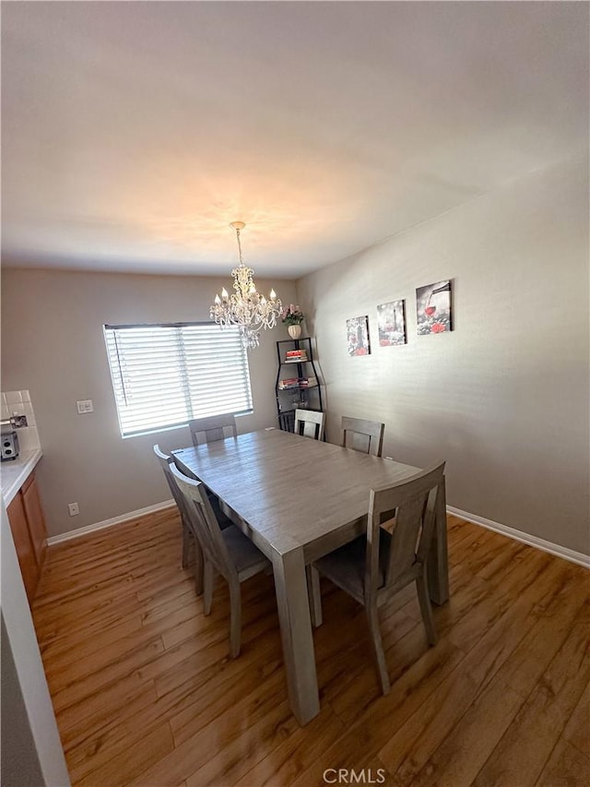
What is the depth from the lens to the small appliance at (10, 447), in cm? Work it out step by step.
Edges: (10, 427), (10, 461)
Actual size across the view ≈ 27.0 cm
Apparent size = 461 - 427 = 34 px
Focal length ≈ 310 px
Depth = focal length · actual size / apparent size = 310 · 27.0 / 34 = 246.2 cm
